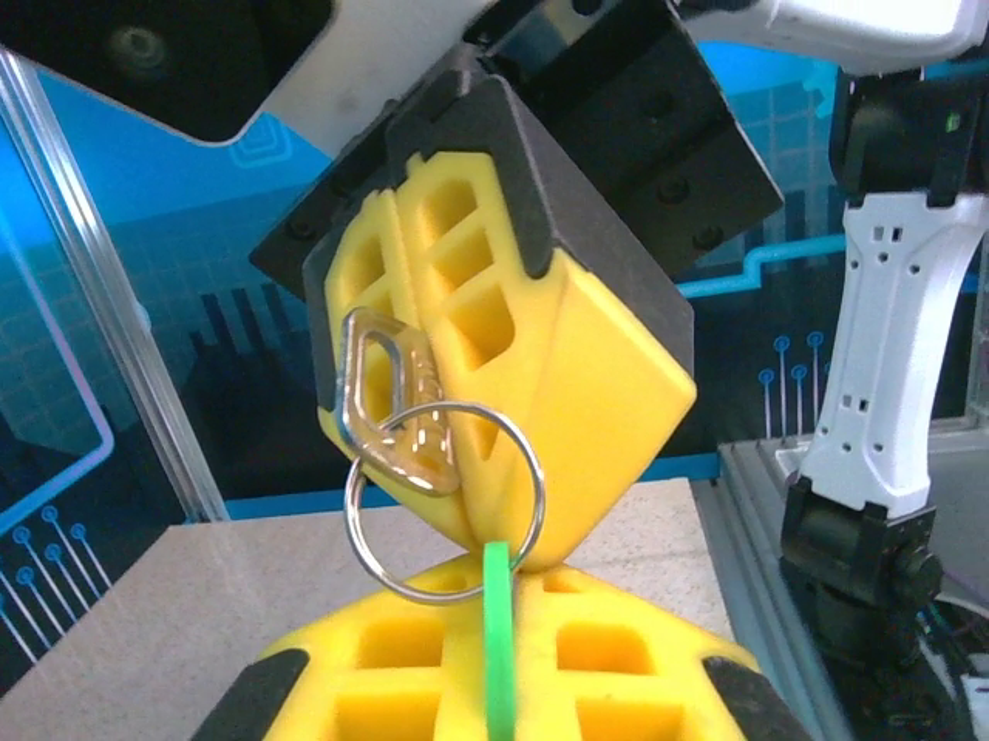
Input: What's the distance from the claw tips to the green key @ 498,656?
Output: 3.5 cm
